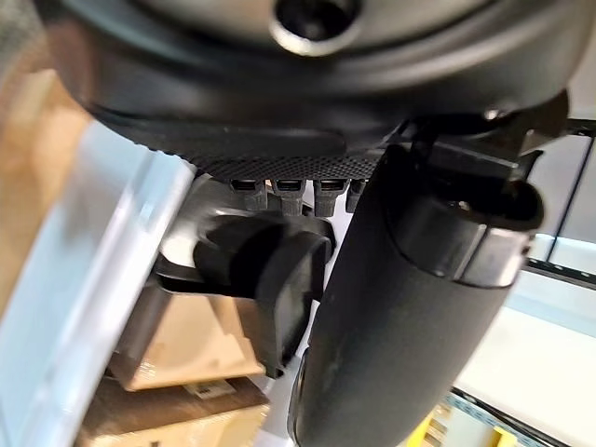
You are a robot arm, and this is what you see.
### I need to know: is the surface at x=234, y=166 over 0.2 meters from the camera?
No

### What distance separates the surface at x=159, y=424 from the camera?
Approximately 0.328 meters

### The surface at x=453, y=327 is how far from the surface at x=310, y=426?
Approximately 0.058 meters

